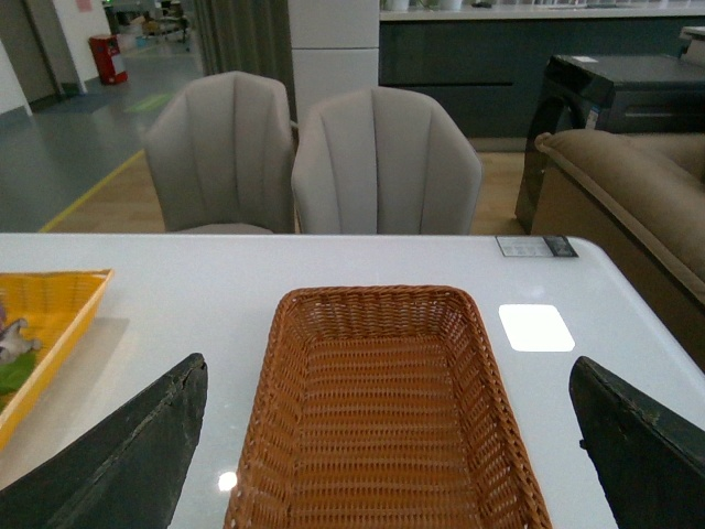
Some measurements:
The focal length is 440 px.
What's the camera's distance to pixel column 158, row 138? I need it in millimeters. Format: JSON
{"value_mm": 1300}
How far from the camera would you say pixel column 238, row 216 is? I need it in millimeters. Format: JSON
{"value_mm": 1480}
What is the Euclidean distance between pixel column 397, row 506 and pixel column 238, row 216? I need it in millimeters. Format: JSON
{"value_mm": 1231}
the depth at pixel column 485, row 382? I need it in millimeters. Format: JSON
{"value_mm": 447}
